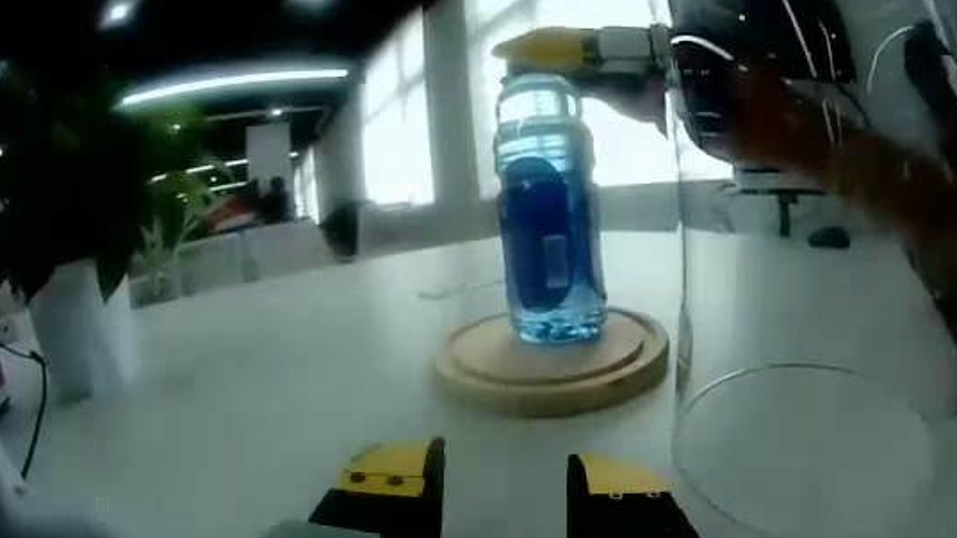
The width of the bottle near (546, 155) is 6.5 centimeters.
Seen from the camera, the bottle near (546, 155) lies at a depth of 22.5 centimeters.
